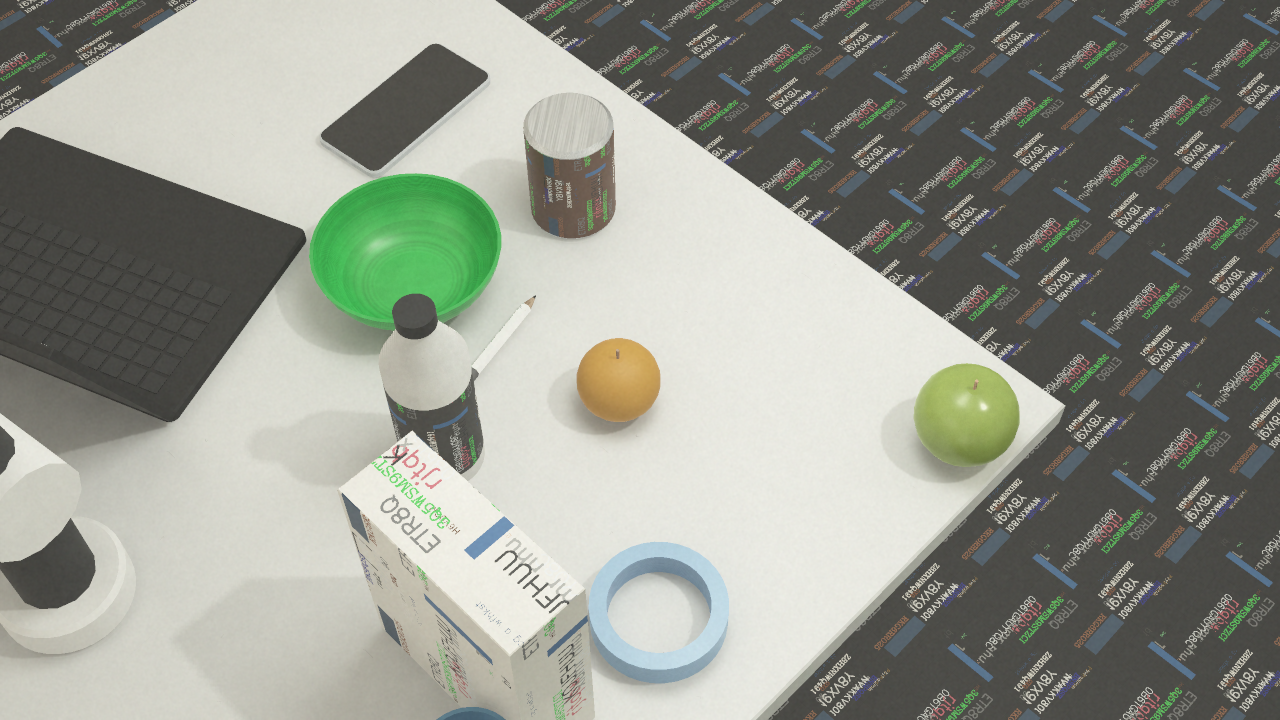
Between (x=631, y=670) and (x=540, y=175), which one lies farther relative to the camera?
(x=540, y=175)

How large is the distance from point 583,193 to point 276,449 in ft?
1.065

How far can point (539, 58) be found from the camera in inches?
58.35

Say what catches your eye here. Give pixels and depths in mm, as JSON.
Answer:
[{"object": "bottle", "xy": [432, 385], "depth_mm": 1105}, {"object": "phone", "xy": [404, 110], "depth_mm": 1434}]

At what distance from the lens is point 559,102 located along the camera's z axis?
1.298 m

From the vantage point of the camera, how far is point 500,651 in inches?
36.51

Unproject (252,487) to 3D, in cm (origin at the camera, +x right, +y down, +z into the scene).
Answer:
(-30.0, 9.9, 121.7)

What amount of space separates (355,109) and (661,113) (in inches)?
45.55

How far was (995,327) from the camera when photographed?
7.523ft

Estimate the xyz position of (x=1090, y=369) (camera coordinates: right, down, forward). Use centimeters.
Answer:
(64.5, 1.4, 225.0)

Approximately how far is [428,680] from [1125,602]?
120.7 cm

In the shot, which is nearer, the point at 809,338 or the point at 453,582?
the point at 453,582

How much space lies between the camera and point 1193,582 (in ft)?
6.747

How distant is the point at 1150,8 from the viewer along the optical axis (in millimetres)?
2673

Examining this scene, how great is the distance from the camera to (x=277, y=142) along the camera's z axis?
1423 millimetres

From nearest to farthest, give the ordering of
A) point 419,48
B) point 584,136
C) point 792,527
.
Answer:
1. point 792,527
2. point 584,136
3. point 419,48

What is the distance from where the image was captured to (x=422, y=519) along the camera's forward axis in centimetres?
97.0

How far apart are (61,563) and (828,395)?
1.935ft
